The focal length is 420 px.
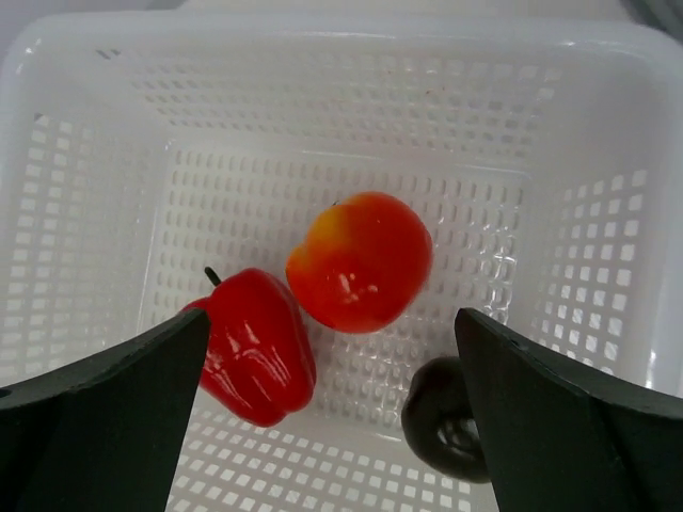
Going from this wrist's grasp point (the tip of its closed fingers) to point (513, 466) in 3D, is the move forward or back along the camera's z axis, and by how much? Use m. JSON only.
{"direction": "back", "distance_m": 0.047}

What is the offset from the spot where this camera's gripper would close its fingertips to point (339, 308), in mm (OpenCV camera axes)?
(3, 5, 64)

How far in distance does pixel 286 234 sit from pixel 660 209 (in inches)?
8.37

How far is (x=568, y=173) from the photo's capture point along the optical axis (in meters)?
0.220

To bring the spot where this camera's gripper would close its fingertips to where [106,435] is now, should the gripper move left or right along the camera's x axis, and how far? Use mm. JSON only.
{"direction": "left", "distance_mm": 44}

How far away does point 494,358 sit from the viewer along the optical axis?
0.115 m

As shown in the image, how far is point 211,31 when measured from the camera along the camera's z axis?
205mm

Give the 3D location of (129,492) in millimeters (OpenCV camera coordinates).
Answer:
(-48, 52, 93)

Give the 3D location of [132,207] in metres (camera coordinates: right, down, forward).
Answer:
(-0.155, -0.039, 0.309)

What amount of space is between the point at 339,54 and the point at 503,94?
8.1cm

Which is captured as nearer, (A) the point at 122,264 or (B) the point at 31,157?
(B) the point at 31,157

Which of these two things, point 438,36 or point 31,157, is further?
point 31,157

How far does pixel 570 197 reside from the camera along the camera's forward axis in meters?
0.220

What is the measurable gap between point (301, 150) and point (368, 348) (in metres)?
0.144

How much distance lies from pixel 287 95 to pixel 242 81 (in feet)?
0.087

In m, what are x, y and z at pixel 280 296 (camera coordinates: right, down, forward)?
(-0.035, 0.021, 0.239)

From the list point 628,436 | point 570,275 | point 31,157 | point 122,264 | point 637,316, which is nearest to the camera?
point 628,436

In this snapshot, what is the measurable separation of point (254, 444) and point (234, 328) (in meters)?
0.107

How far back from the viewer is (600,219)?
196 millimetres

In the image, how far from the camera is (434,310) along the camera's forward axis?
0.272 meters

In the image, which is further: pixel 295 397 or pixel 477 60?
pixel 295 397

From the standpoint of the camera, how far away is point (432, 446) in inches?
8.54

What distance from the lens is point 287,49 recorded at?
0.674ft

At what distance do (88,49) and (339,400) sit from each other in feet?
0.871

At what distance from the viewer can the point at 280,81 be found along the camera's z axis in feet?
0.765

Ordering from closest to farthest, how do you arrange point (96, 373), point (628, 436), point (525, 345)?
point (628, 436)
point (96, 373)
point (525, 345)

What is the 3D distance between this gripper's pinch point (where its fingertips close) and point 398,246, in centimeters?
7.6
